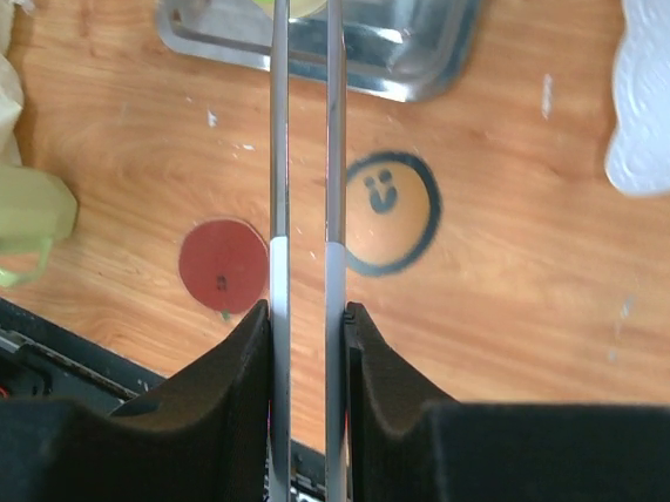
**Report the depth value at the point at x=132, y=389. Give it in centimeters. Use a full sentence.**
The point at x=132, y=389 has a depth from the camera of 46.0 centimeters.

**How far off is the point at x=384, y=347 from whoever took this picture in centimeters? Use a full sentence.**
The camera sees the point at x=384, y=347 at a depth of 10.6 centimeters.

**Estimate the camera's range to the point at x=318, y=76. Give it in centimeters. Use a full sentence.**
The camera is separated from the point at x=318, y=76 by 37.1 centimeters.

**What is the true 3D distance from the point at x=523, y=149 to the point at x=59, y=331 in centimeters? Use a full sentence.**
The estimated distance from the point at x=59, y=331 to the point at x=523, y=149 is 44.7 centimeters.

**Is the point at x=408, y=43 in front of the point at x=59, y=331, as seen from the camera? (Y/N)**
Y

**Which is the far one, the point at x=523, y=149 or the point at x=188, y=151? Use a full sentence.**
Of the point at x=523, y=149 and the point at x=188, y=151, the one with the larger depth is the point at x=188, y=151.

